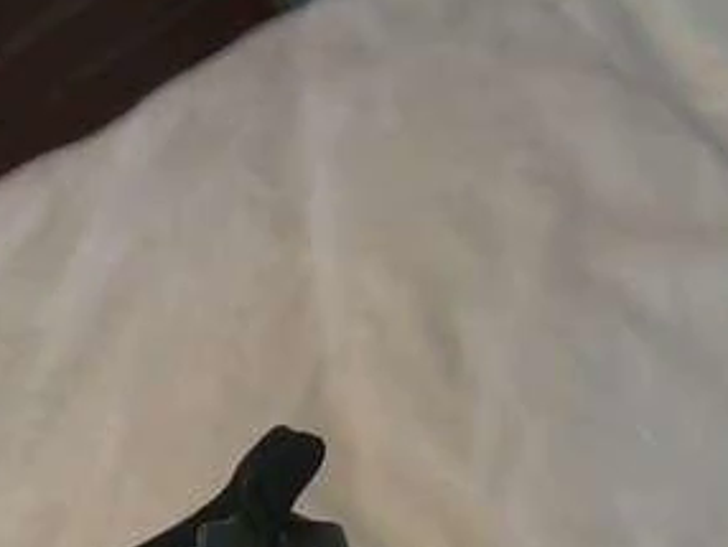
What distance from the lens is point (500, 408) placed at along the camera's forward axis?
0.527 m

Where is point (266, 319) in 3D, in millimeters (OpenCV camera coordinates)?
(-71, 34, 717)

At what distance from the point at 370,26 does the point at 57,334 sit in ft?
1.722

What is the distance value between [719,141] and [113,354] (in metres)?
0.470

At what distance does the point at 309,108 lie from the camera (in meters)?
1.035

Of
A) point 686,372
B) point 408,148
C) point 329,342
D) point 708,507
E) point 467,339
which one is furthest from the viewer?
point 408,148

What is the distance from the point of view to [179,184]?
1.048 meters

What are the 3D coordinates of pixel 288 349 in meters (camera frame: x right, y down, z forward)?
(-0.051, 0.052, 0.668)

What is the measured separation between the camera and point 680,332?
0.508 metres

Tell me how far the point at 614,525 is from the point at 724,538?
0.046 m

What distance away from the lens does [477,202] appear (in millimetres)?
686

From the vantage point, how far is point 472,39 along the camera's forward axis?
94.1 cm

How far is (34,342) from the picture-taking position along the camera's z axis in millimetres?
902

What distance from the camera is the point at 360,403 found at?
0.584 meters

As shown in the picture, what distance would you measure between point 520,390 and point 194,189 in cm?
56.2

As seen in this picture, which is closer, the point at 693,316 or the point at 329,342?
the point at 693,316

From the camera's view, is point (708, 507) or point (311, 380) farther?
point (311, 380)

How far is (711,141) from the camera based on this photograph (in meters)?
0.624

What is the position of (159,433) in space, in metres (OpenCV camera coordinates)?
(-0.138, 0.109, 0.661)

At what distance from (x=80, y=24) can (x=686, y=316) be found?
103.50 inches

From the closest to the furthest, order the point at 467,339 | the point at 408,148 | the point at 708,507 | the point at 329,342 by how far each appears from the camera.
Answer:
the point at 708,507, the point at 467,339, the point at 329,342, the point at 408,148

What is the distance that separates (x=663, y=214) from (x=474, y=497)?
20.2 centimetres
